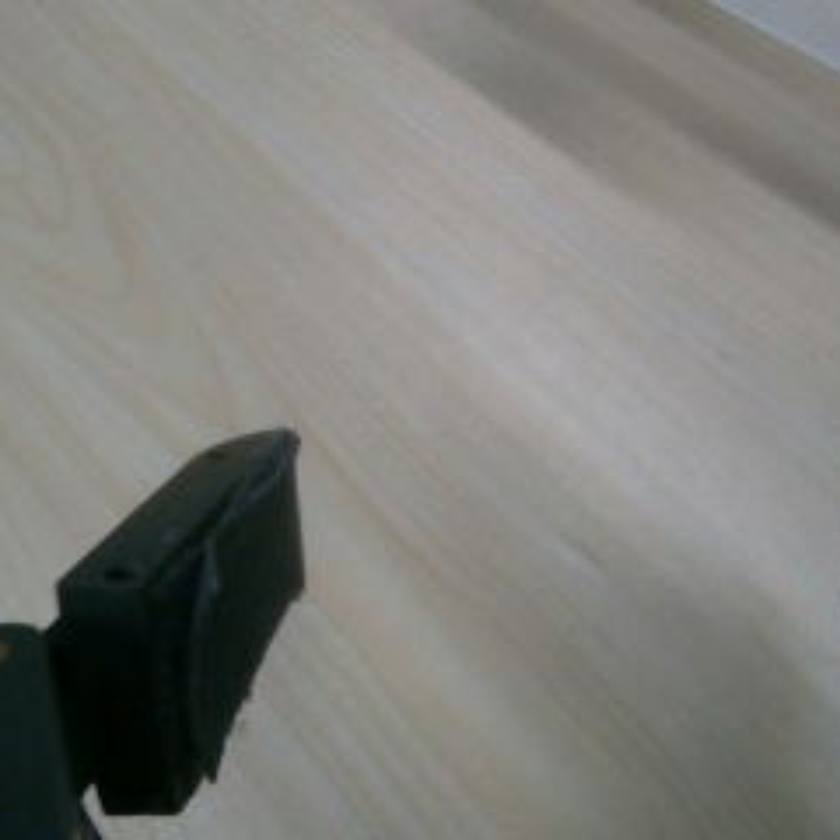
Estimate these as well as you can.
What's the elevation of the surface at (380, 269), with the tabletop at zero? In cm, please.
0.0
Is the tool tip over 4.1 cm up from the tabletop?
No.
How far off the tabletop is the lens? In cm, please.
13.7
